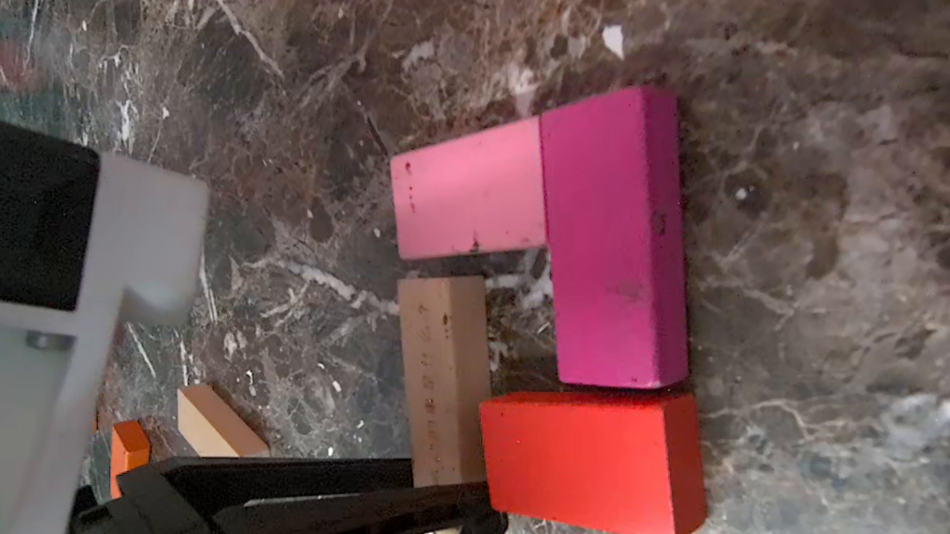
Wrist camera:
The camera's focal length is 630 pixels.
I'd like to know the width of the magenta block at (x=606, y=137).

Roughly 3.1 cm

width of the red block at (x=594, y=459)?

Roughly 3.1 cm

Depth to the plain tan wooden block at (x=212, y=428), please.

Roughly 31.4 cm

